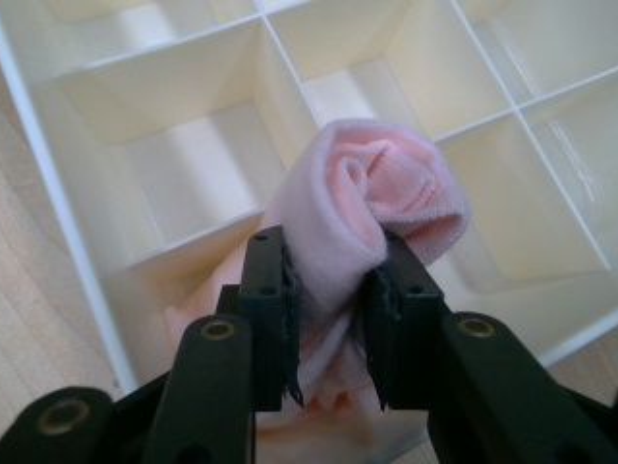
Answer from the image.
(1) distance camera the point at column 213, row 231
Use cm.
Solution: About 11.1 centimetres.
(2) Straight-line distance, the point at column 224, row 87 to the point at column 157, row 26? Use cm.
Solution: About 5.0 centimetres apart.
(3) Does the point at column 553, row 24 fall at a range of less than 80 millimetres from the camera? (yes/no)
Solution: no
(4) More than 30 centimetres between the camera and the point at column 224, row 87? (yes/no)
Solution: no
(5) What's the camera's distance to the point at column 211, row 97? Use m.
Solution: Somewhere near 0.156 metres.
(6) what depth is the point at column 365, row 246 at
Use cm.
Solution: About 8.3 centimetres from the camera.
